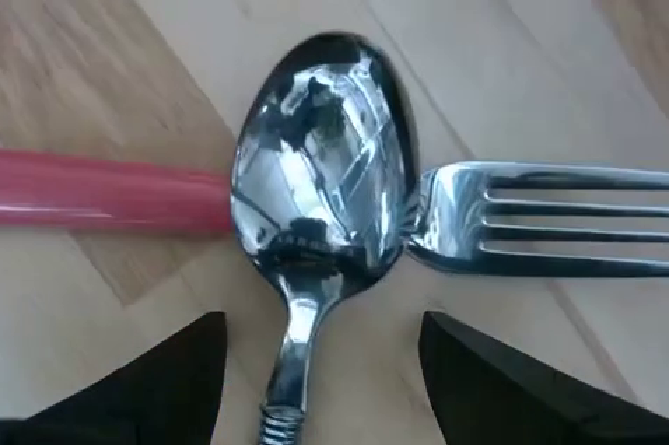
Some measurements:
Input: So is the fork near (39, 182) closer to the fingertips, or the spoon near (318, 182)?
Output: The spoon is closer.
